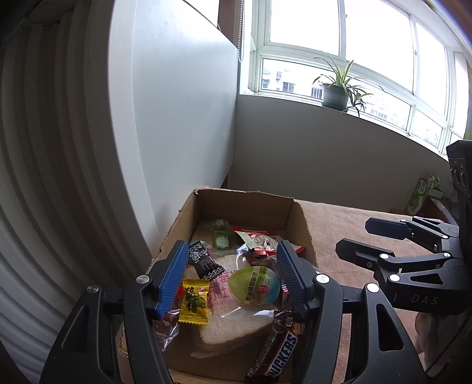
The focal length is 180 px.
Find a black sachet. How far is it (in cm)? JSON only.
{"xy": [203, 260], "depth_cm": 18.9}
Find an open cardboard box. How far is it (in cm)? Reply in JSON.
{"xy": [304, 224], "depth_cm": 23.6}
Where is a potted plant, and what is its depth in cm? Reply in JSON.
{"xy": [336, 92], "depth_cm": 62.8}
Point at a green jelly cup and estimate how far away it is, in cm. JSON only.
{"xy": [255, 285], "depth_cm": 15.8}
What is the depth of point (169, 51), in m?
0.182
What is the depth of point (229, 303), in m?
0.156
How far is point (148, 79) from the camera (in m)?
0.164
